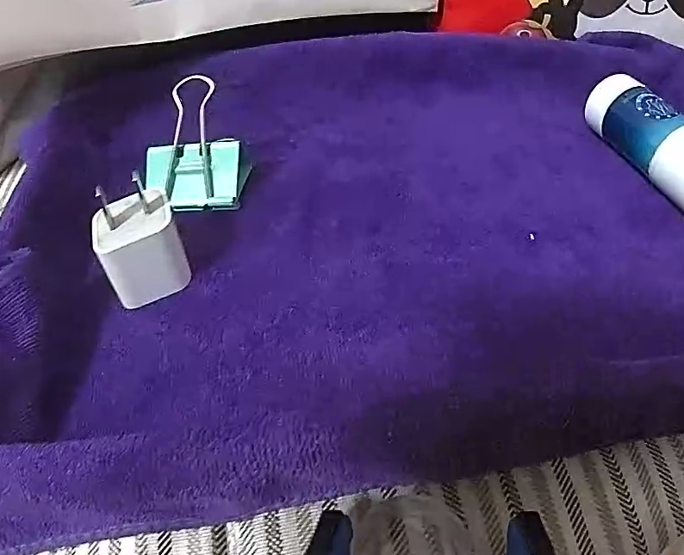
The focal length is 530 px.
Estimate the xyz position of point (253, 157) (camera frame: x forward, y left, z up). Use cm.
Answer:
(23.0, 4.0, 5.4)

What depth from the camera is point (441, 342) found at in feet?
0.511

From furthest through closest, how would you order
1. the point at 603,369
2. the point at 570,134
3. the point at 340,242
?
the point at 570,134 > the point at 340,242 > the point at 603,369

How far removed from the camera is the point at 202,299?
0.573 ft

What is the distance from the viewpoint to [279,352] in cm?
15.8

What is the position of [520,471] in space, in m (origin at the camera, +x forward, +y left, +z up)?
(0.129, -0.048, -0.052)

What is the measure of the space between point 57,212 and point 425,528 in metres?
0.177

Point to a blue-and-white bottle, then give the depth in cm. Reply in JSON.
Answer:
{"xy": [662, 144], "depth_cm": 19.0}

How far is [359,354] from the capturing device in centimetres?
15.5

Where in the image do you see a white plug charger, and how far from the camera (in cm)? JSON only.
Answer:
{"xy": [141, 251], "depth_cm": 16.0}

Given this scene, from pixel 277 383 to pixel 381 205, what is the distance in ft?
0.277

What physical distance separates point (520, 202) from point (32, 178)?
7.77 inches

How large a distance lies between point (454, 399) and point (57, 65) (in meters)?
0.293

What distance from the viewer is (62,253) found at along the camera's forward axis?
7.16 inches

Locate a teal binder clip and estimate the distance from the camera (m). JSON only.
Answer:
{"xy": [197, 174], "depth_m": 0.204}

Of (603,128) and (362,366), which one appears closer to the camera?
(362,366)

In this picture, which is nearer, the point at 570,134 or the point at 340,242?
the point at 340,242

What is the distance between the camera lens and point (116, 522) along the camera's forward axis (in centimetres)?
11.5

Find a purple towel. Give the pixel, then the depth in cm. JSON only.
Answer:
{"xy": [404, 346], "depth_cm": 15.6}

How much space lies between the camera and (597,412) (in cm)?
10.8

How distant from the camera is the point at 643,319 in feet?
0.519
